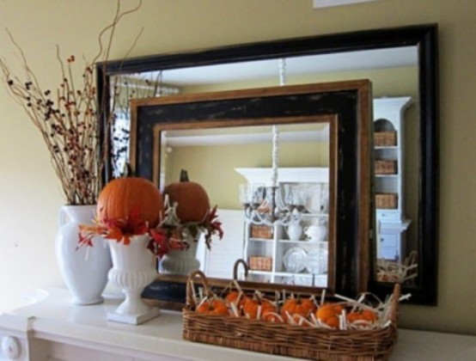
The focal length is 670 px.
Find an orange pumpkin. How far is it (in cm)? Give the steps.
Pixel: (131, 200)
Opposite edges: (98, 198), (162, 202)
Size in the image = √((162 − 98)² + (202 − 198)²) = 64 px
Physical size ≈ 19.0 cm
Depth = focal length × physical size / size in the image = 670 × 19.0 / 64 = 198.9 cm
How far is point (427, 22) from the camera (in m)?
1.91
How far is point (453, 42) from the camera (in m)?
1.89
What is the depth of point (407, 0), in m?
1.94
